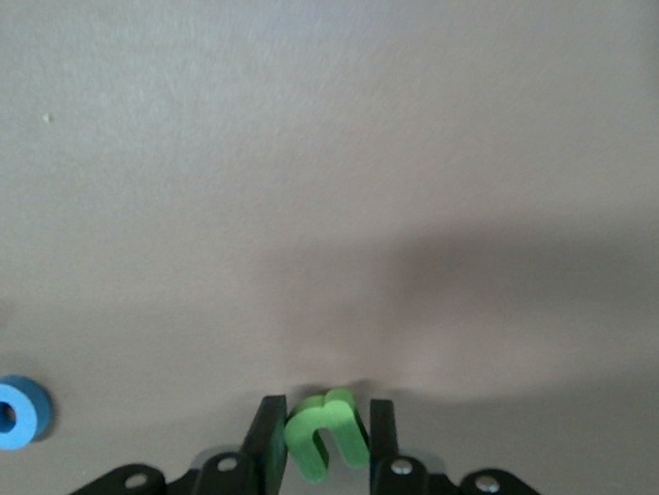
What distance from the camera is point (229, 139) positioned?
0.163 meters

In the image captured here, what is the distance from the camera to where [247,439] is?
0.134 m

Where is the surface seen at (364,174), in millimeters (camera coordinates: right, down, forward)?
(11, -23, 159)

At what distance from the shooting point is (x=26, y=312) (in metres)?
0.181

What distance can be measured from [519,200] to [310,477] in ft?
0.372

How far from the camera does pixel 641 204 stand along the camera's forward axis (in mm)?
149

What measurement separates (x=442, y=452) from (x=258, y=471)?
0.242ft

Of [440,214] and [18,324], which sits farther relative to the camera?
[18,324]

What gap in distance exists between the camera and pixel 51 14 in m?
0.164

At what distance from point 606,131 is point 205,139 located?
4.94 inches

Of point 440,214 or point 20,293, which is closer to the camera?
point 440,214

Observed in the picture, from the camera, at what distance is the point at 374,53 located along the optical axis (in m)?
0.153

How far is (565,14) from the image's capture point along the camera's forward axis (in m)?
0.144

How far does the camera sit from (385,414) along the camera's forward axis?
0.144m

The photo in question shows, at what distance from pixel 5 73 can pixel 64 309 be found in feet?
0.262

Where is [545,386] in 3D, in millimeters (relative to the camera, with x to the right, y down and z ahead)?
(72, 46, 161)

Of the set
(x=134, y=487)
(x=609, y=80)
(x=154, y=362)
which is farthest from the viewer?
(x=154, y=362)

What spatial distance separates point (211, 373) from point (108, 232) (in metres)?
0.059

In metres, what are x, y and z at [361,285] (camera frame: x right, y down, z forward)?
(0.011, 0.012, 0.164)

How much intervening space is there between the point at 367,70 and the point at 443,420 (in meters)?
0.117

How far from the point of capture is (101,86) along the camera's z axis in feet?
0.542

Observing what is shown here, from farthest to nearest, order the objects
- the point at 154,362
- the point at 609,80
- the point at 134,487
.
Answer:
1. the point at 154,362
2. the point at 609,80
3. the point at 134,487
